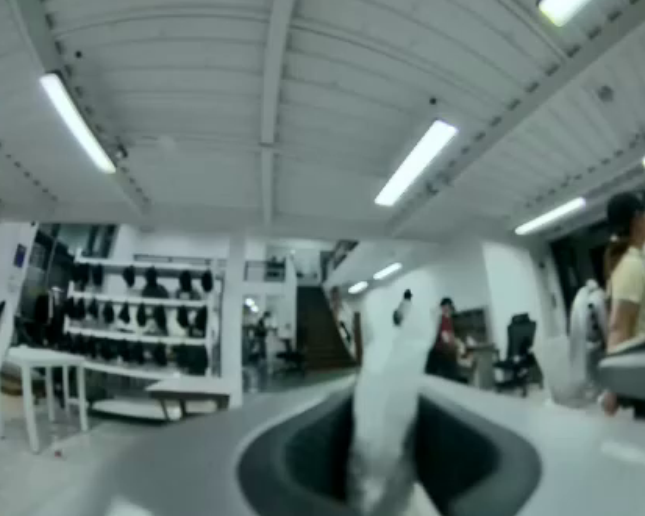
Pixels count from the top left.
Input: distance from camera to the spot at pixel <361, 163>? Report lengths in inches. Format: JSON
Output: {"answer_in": 98.8}
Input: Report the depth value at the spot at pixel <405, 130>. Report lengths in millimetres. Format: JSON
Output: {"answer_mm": 2001}
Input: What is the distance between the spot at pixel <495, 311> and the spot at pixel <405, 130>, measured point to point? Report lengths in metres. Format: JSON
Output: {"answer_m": 2.939}
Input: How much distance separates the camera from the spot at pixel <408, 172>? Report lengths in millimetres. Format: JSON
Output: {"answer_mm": 1983}
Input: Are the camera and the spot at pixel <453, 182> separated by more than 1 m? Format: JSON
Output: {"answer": true}
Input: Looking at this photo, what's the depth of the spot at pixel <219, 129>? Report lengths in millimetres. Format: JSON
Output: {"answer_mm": 2129}
